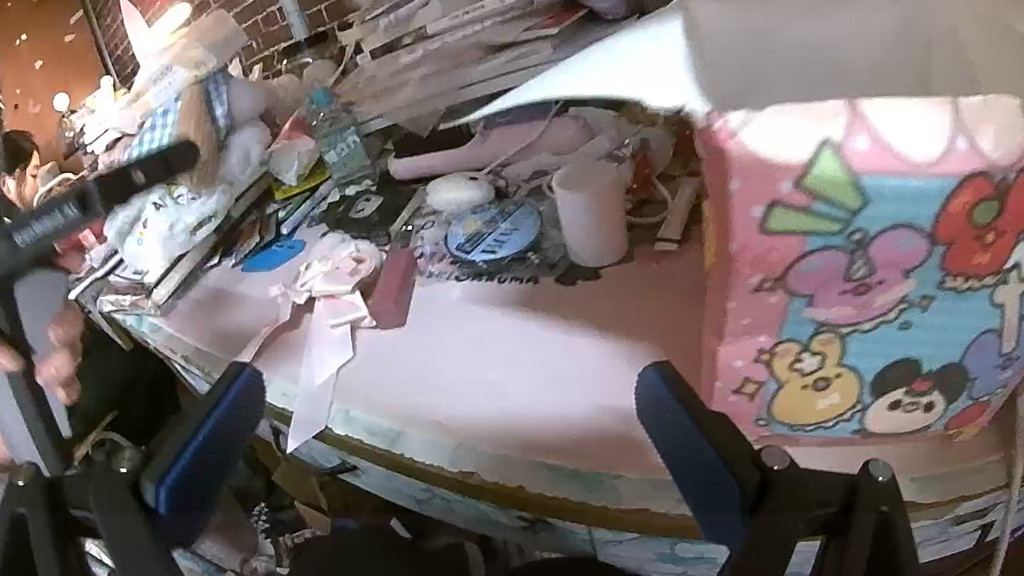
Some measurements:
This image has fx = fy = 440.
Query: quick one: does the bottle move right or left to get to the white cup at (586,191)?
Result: right
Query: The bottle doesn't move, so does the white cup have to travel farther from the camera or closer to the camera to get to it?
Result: farther
